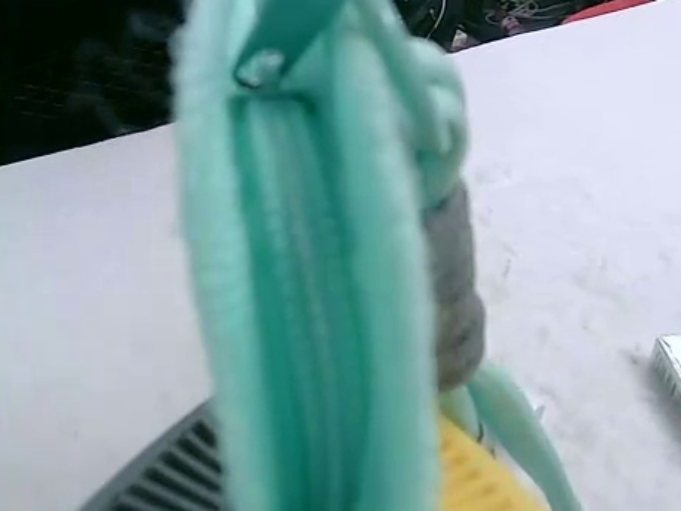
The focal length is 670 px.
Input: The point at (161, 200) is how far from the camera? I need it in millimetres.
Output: About 418 millimetres.
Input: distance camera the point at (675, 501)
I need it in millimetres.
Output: About 256 millimetres.
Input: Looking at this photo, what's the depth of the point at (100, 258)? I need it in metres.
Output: About 0.381 metres.
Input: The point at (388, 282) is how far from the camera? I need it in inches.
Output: About 4.4 inches.
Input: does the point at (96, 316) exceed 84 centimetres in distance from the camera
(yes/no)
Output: No.
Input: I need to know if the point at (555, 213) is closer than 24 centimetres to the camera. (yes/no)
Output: No.
